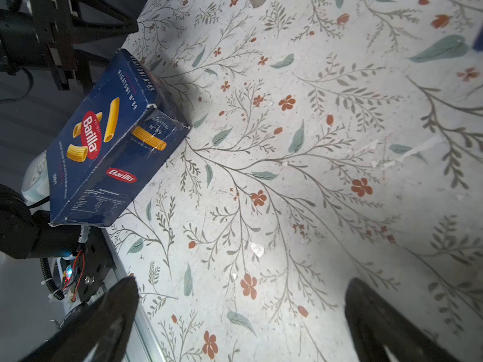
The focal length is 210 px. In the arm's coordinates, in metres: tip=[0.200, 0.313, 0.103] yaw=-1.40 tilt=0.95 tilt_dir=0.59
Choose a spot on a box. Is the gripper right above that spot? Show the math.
Box: pixel (127, 127)
Spot straight below the gripper: (301, 278)
Offset right in the image ≈ -0.157 m
Offset up in the image ≈ 0.137 m
Image right, in the arm's axes = (cos(yaw), sin(yaw)) = (cos(-1.40), sin(-1.40)) = (0.170, -0.985)
Image up, in the arm's axes = (-sin(yaw), cos(yaw)) = (0.985, 0.170)
Move = offset right × image right + offset up × image up = -0.157 × (0.170, -0.985) + 0.137 × (0.985, 0.170) = (0.108, 0.178) m
New position = tip + move = (0.200, 0.313) + (0.108, 0.178) = (0.308, 0.491) m
Length of the move = √(0.108² + 0.178²) = 0.208 m
Lined up (within 0.02 m)? 0.208 ≥ 0.02, so no
